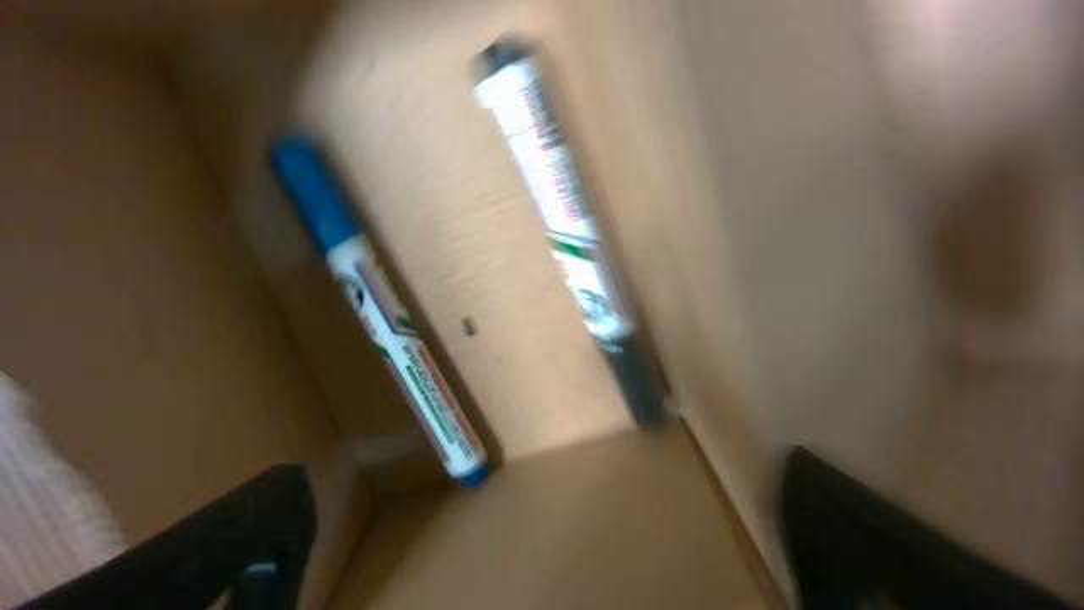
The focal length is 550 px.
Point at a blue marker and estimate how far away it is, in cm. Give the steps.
Location: (302, 171)
Edges: (285, 139), (479, 483)
Size in pixels = √((479 - 285)² + (483 - 139)²) = 395 px
Physical size ≈ 14.0 cm
Distance from the camera = focal length × physical size / size in pixels = 550 × 14.0 / 395 = 19.5 cm
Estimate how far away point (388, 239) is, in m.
0.193
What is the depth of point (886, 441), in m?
0.212
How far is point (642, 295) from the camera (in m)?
0.197
